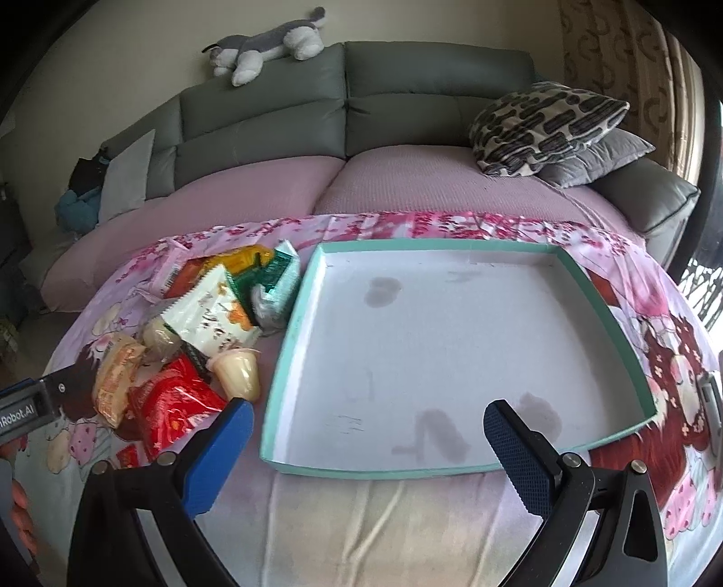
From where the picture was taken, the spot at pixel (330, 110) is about 30.8 inches away.
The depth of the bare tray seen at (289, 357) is 7.9 inches.
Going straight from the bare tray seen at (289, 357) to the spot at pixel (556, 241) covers 15.2 inches.
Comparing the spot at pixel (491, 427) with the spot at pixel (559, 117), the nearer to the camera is the spot at pixel (491, 427).
